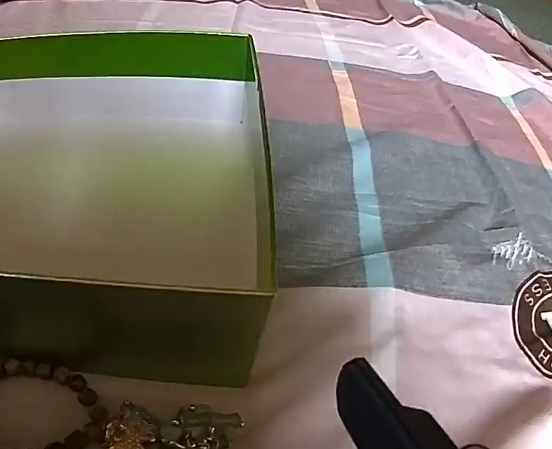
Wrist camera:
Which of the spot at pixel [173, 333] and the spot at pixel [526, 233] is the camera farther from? The spot at pixel [526, 233] is more distant.
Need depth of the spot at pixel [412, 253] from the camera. Somewhere near 255mm.
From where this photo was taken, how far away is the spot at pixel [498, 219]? Roughly 291mm from the viewpoint.
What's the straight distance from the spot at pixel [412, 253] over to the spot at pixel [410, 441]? About 185mm, straight-line.
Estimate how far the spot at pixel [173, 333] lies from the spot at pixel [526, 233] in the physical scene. roughly 260mm
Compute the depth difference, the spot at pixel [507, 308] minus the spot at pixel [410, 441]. The spot at pixel [507, 308] sits 162mm further back.
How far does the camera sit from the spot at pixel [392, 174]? Looks like 307mm.
